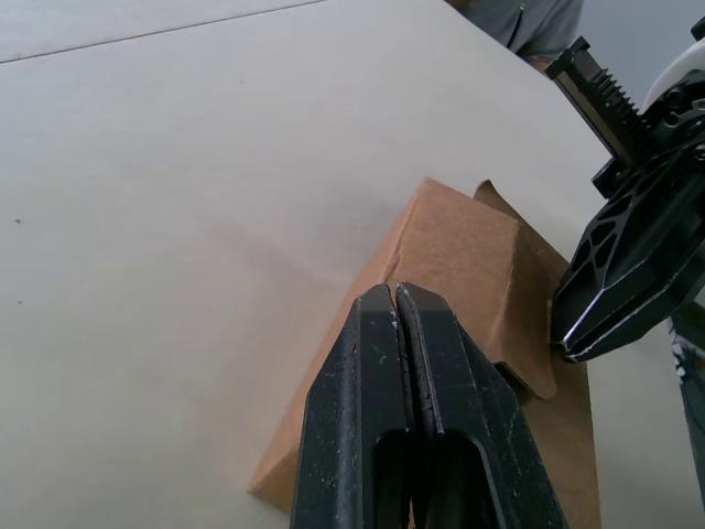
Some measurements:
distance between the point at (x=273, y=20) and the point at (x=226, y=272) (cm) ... 23.4
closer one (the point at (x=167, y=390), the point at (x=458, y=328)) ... point at (x=458, y=328)
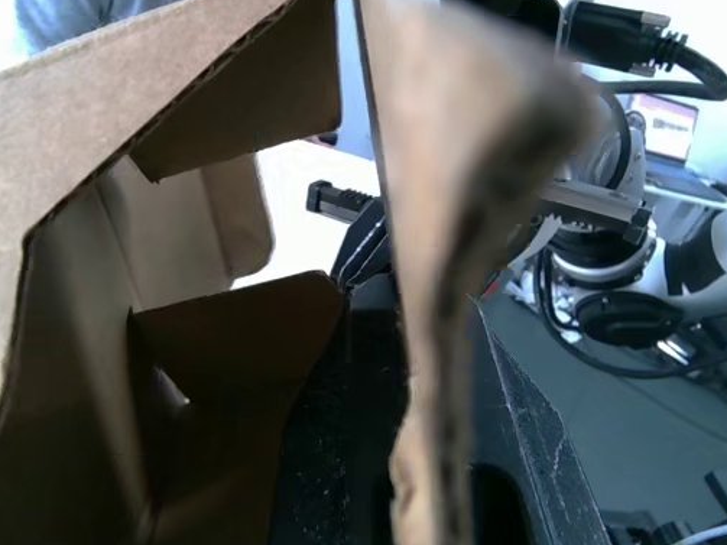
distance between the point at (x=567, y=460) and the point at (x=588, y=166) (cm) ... 23.3
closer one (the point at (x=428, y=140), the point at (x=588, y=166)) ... point at (x=428, y=140)
